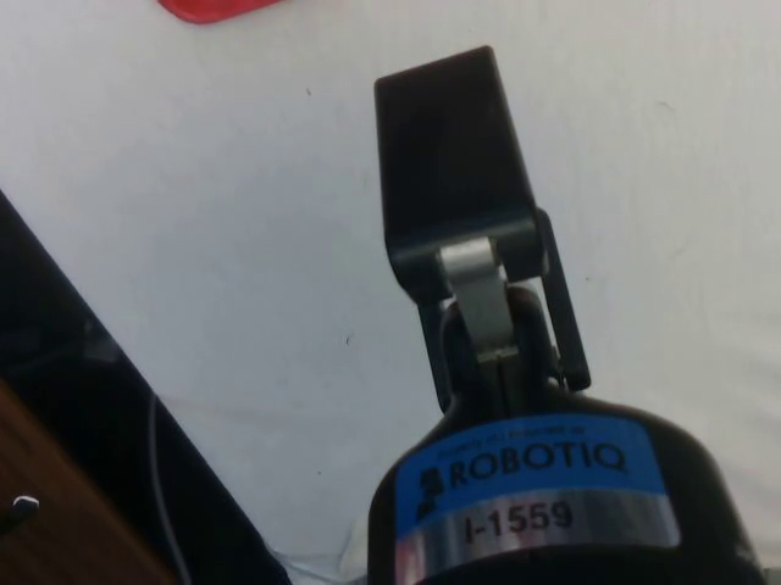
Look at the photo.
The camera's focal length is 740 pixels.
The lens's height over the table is 52.0 cm.
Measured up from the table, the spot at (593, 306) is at 0.0 cm.
